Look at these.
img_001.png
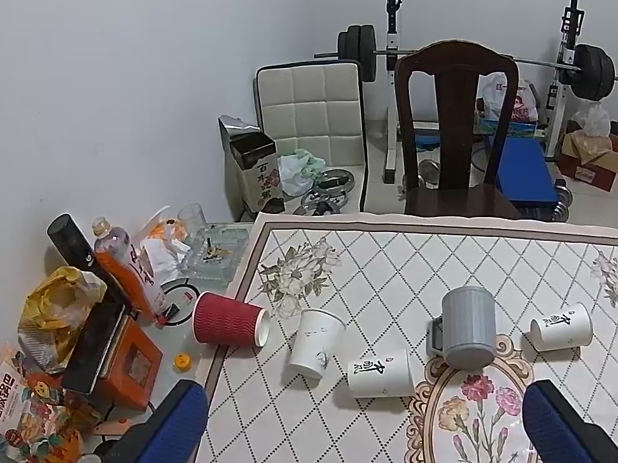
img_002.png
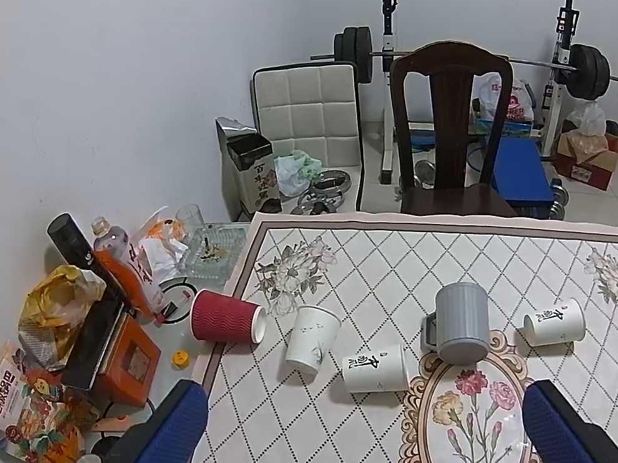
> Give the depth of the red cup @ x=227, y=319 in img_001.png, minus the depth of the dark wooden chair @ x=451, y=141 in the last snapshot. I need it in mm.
-713 mm
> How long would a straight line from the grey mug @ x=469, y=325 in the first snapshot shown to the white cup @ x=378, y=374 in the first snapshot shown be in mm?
145 mm
